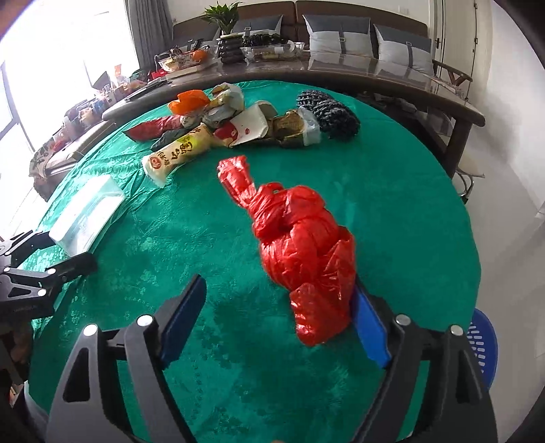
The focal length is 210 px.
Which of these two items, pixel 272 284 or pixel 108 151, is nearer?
pixel 272 284

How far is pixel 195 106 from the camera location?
20.8 centimetres

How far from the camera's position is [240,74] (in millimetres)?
415

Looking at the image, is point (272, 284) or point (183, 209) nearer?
point (272, 284)

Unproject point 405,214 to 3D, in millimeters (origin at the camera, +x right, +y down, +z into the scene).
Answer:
(109, -9, 146)

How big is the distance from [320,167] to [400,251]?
0.346ft

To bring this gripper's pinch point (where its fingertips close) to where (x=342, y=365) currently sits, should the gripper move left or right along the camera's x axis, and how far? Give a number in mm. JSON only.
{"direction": "right", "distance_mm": 36}

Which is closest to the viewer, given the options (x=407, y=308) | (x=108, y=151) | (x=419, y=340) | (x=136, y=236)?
(x=419, y=340)

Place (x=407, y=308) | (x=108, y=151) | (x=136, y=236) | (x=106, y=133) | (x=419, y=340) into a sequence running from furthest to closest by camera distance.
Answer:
1. (x=106, y=133)
2. (x=108, y=151)
3. (x=136, y=236)
4. (x=407, y=308)
5. (x=419, y=340)

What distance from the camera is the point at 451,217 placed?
0.140 metres

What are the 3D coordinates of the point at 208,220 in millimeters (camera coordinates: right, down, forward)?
(-49, -4, 157)

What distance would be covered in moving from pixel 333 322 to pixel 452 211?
0.163 metres

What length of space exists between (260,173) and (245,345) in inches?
5.62

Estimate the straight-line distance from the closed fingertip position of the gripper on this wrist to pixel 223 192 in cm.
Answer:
9.2

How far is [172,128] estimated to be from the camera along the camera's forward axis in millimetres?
255

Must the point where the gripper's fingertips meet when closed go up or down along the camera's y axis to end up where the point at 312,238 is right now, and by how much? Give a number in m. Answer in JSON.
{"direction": "up", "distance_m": 0.031}

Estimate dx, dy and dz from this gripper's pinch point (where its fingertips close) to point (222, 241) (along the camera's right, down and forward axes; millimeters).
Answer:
(-36, -26, 15)

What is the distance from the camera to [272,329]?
0.105m

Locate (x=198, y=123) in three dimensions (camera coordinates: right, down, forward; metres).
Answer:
(-0.095, -0.132, 0.237)

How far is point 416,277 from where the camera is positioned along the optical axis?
4.46 inches

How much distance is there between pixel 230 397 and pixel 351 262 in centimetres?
9.4

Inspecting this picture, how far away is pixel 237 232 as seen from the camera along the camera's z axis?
14.9 cm

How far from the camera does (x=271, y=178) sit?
18.3 centimetres

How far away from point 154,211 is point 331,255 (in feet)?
0.513

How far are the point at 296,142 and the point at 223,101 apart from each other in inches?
3.58

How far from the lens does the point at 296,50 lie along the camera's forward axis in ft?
1.682

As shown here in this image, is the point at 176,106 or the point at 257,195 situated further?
the point at 176,106
